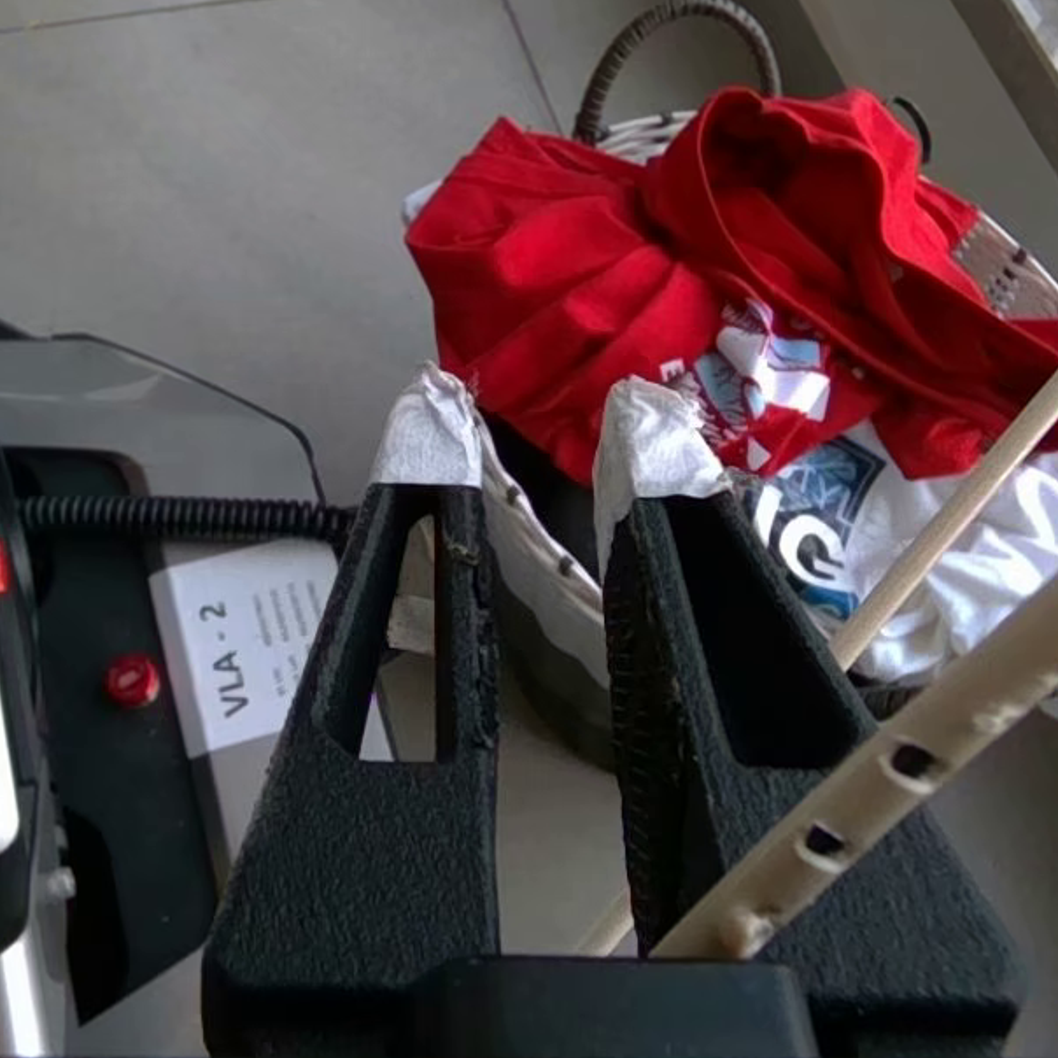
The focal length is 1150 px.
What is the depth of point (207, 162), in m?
1.050
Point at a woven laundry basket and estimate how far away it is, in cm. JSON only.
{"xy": [535, 500], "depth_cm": 59.3}
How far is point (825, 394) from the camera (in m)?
0.568
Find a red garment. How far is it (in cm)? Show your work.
Pixel: (589, 254)
Edge pixels: (430, 289), (973, 281)
Apparent size = sqrt((973 - 430)**2 + (289 - 281)**2) = 543 px
True size ~ 26.9 cm
Distance from the camera = focal length * true size / apparent size = 1150 * 26.9 / 543 = 57.0 cm
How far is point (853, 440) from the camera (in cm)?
59.0
